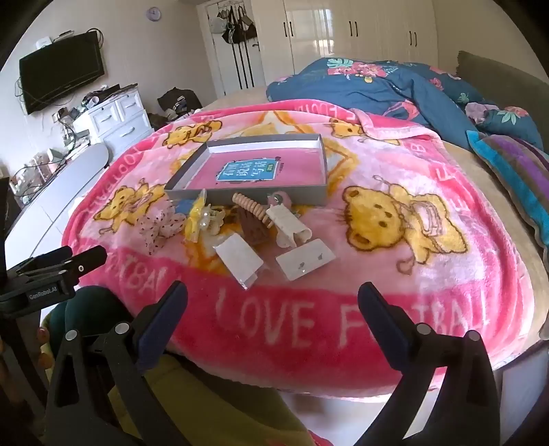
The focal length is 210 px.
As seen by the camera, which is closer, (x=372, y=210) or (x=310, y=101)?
(x=372, y=210)

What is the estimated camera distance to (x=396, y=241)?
25.7cm

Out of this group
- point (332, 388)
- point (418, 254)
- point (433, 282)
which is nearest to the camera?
point (332, 388)

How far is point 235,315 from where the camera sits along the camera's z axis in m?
0.229

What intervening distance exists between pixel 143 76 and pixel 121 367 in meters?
2.553

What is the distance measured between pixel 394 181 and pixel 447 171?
154mm

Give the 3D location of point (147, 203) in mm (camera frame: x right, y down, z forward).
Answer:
(-279, -49, 406)

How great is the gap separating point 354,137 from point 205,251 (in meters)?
0.473

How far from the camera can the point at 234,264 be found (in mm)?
263

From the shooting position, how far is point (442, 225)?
0.867 feet

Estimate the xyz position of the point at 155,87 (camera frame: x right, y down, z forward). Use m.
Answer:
(-1.326, -1.557, 1.724)

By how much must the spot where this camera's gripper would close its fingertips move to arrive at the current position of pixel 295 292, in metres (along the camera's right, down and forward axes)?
(0.025, 0.040, 0.104)

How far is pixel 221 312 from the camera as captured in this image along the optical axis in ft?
0.762

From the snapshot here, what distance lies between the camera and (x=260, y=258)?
10.91 inches

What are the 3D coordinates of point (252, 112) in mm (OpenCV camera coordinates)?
(-75, -416, 691)

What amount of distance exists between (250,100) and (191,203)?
104.6 cm

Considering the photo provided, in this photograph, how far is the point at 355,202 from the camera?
1.101 ft

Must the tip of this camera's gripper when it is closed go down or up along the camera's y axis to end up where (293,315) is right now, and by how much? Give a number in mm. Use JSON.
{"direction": "down", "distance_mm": 63}

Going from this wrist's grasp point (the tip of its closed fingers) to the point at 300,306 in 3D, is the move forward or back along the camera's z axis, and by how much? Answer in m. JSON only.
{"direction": "forward", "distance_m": 0.093}

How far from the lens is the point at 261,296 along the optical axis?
0.238 meters

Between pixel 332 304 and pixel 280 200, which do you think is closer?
pixel 332 304

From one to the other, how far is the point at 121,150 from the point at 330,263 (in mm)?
1616

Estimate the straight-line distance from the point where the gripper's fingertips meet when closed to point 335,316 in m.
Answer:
0.121

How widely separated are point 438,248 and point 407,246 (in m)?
0.062

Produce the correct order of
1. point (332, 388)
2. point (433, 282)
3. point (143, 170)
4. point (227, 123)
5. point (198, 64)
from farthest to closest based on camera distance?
point (198, 64), point (227, 123), point (143, 170), point (433, 282), point (332, 388)

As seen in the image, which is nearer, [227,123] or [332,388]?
[332,388]

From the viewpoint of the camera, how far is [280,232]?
0.910 ft
